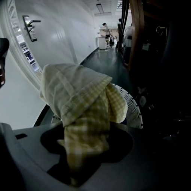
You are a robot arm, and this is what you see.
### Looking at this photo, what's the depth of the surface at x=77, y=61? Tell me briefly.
Roughly 122 cm from the viewpoint.

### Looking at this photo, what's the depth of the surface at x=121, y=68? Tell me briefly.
Roughly 119 cm from the viewpoint.

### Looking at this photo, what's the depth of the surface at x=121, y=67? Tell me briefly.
Roughly 120 cm from the viewpoint.

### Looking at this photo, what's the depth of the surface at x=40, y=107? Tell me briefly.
Roughly 54 cm from the viewpoint.

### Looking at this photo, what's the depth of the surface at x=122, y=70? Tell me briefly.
Roughly 112 cm from the viewpoint.

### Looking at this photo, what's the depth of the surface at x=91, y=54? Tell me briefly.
Roughly 209 cm from the viewpoint.

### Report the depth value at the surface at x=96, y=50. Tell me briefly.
About 265 cm from the camera.

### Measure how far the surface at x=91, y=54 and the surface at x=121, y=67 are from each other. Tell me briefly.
About 163 cm, straight-line.

